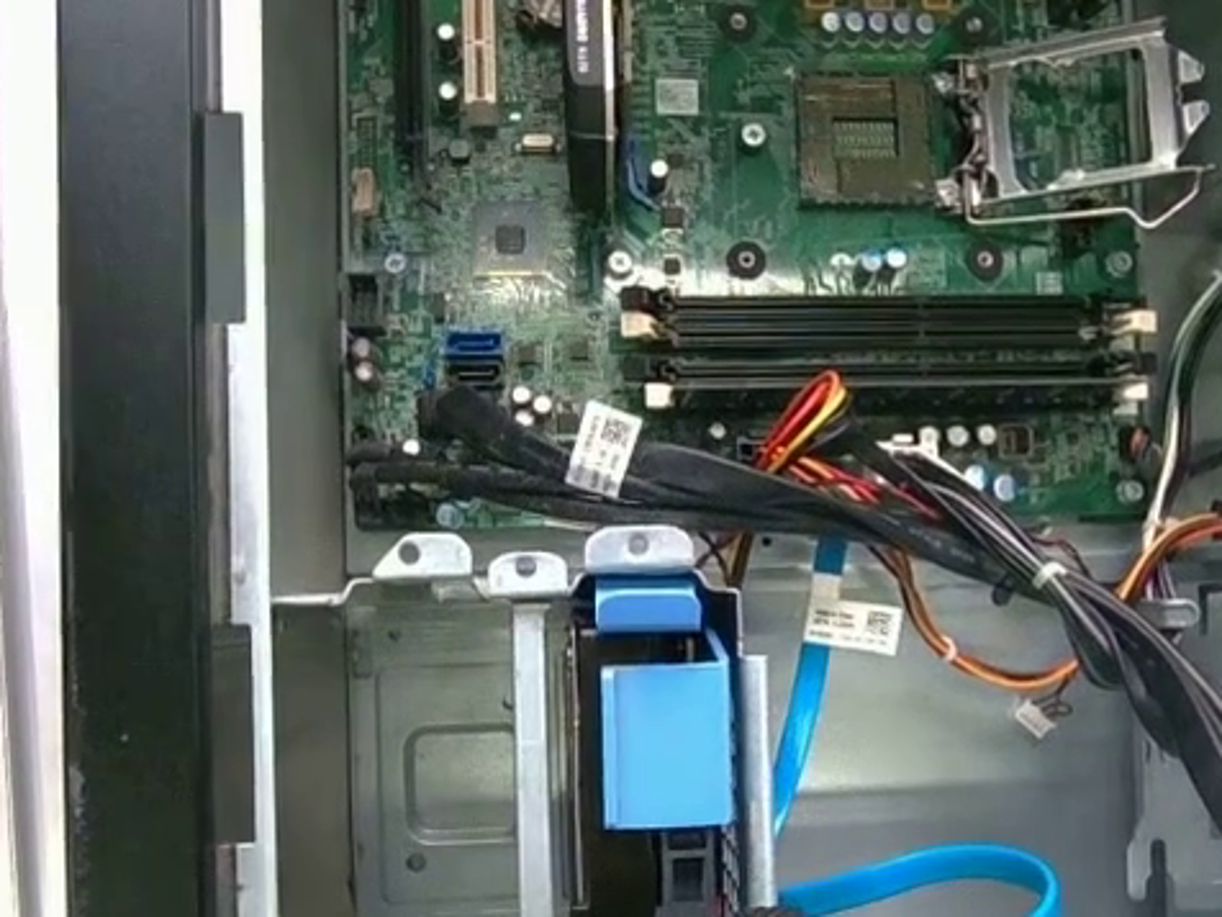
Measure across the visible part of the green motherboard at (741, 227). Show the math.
Real span ≈ 24.0 cm
Edge pixels: (345, 227), (1130, 227)
Span in the image = 1130 - 345 = 785 px
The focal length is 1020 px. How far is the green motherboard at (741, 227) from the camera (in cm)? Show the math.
Depth = focal length × real span / span in the image = 1020 × 24.0 / 785 = 31.2 cm
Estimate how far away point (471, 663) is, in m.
0.31
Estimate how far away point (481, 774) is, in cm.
31.2
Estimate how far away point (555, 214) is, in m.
0.30
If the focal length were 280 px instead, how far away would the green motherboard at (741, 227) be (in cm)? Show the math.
Depth = focal length × real span / span in the image = 280 × 24.0 / 785 = 8.6 cm
